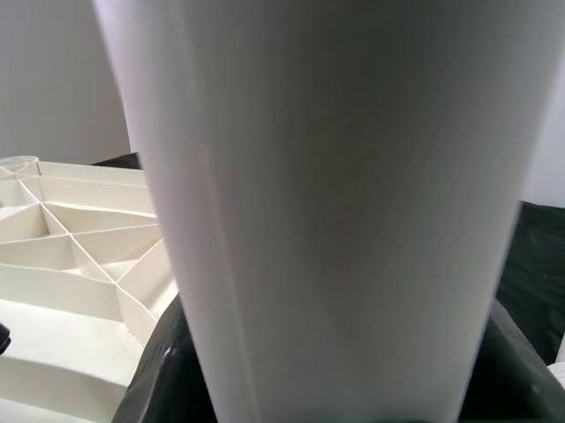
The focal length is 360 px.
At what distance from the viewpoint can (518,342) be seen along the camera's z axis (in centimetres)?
6.3

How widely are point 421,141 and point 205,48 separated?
0.03 meters

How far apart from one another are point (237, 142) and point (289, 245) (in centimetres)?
1.6

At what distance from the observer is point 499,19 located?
41 mm

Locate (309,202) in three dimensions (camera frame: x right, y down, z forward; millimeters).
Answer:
(3, -1, 47)

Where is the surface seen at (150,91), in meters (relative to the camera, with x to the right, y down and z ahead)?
(-0.017, -0.015, 0.047)

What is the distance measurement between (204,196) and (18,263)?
34.3 cm

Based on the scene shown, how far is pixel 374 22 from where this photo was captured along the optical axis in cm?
3.8

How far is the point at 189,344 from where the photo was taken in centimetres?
6.3

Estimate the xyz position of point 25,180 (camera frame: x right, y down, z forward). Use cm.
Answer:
(-33.3, -3.6, 46.0)

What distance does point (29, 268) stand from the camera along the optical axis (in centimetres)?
28.3

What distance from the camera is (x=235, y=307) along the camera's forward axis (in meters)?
0.06

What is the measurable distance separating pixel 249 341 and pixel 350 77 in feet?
0.14

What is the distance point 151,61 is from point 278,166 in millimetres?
21

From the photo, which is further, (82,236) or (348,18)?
(82,236)

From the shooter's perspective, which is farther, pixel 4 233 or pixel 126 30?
pixel 4 233

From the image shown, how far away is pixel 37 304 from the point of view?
0.29 m

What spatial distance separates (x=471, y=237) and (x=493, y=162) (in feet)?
0.04

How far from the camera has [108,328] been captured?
0.904ft

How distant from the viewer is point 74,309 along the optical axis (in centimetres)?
28.5

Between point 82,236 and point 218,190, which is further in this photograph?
point 82,236
